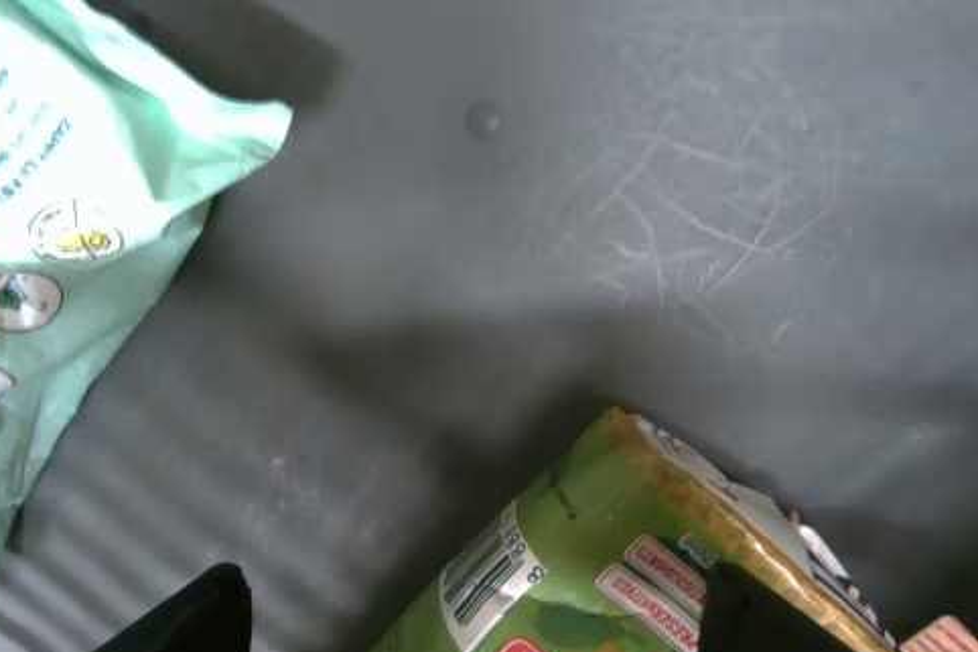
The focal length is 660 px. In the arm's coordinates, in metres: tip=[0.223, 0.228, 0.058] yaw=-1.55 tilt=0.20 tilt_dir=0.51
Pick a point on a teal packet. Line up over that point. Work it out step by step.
Teal packet: pixel (27, 151)
Going straight down, the gripper lands at: (480, 471)
Offset right in the image ≈ -0.069 m
Offset up in the image ≈ 0.062 m
Image right, in the arm's axes = (cos(yaw), sin(yaw)) = (cos(-1.55), sin(-1.55)) = (0.021, -1.000)
Image up, in the arm's axes = (-sin(yaw), cos(yaw)) = (1.000, 0.021)
Move = offset right * image right + offset up * image up = -0.069 * (0.021, -1.000) + 0.062 * (1.000, 0.021) = (0.061, 0.070) m
Target = tip + move = (0.223, 0.228) + (0.061, 0.070) = (0.284, 0.298) m
Length of the move = sqrt(0.061^2 + 0.070^2) = 0.093 m
Lined up before moving (within 0.02 m)? 0.093 >= 0.02, so no
